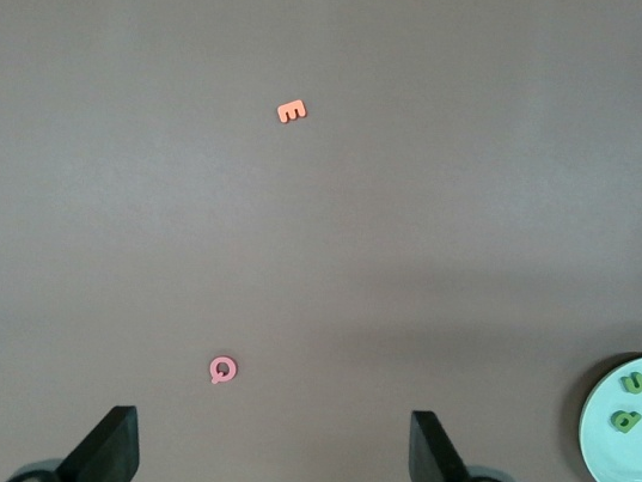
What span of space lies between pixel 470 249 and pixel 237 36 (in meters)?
0.392

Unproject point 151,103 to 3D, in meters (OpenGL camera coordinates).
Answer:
(-0.211, 0.170, -0.570)

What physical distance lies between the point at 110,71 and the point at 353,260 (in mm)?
381

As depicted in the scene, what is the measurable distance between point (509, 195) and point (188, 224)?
406mm

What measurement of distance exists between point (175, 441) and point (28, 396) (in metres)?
0.202

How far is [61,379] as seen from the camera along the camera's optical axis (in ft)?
1.916

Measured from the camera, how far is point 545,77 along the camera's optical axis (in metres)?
0.586

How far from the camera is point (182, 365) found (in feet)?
1.930

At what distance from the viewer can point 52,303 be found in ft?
1.899

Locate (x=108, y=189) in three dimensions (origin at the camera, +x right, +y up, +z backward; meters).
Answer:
(-0.268, 0.065, -0.574)

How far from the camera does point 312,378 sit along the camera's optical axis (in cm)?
59.5

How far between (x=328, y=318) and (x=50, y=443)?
40.4 cm

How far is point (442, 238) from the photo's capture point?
1.941 ft

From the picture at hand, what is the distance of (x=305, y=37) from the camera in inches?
22.54

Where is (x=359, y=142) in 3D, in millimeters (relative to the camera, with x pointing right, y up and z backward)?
(47, 121, -582)

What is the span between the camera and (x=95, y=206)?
57.4cm

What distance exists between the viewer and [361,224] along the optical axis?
58.7 centimetres

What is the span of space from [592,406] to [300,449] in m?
0.382
